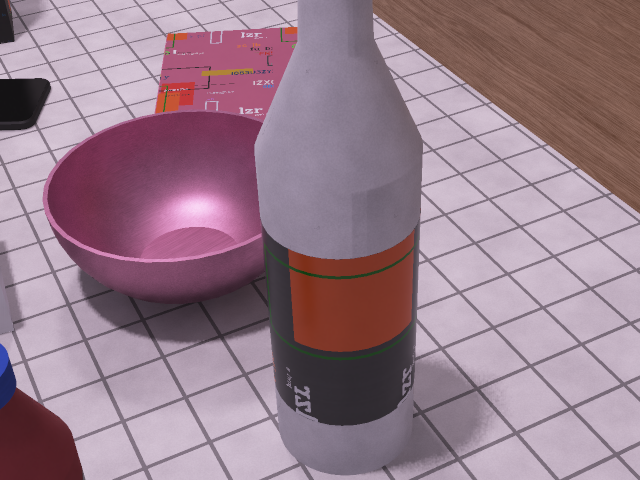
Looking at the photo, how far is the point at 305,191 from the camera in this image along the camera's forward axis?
0.413 meters

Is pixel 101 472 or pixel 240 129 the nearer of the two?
pixel 101 472

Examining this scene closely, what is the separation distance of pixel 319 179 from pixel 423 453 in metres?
0.198

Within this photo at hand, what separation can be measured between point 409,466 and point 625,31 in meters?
2.025

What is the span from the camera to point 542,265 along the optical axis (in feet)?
2.157

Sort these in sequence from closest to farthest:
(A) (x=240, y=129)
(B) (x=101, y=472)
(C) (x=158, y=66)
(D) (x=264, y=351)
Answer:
1. (B) (x=101, y=472)
2. (D) (x=264, y=351)
3. (A) (x=240, y=129)
4. (C) (x=158, y=66)

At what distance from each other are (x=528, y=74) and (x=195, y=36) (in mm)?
1403

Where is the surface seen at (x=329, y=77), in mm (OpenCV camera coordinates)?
(4, -66, 399)

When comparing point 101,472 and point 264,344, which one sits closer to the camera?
point 101,472

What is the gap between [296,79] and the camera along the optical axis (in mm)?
406

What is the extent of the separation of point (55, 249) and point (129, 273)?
0.139m

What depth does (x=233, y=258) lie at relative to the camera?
0.575 meters

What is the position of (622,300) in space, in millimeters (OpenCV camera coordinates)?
(194, 39, 627)

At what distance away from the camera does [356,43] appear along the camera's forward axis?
0.395 metres

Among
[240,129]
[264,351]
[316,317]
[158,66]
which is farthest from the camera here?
[158,66]

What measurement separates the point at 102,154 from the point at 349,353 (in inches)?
11.57

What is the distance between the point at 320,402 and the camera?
493 mm

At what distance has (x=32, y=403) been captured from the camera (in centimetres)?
37.8

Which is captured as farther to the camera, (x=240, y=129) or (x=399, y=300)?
(x=240, y=129)

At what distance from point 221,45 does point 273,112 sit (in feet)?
1.645

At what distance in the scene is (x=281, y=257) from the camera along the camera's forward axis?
0.447 metres

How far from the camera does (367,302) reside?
0.451 metres

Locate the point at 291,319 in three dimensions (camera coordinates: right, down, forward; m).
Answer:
(-0.014, 0.038, 0.467)
